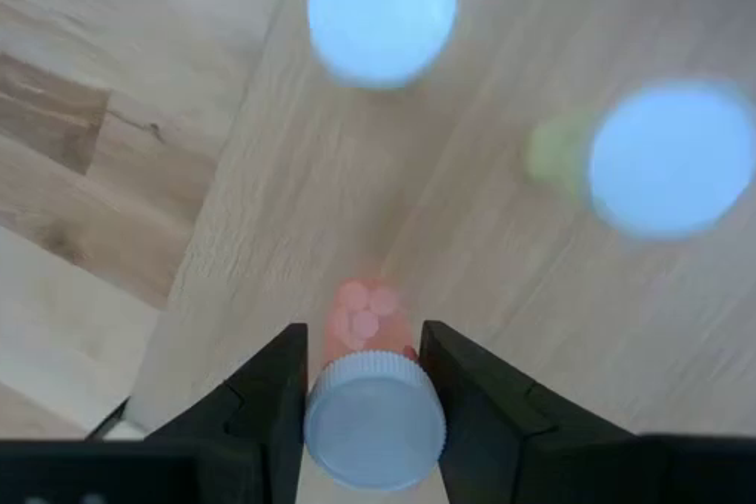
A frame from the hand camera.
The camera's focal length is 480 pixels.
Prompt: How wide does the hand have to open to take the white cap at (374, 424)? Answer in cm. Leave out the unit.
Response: 2.5

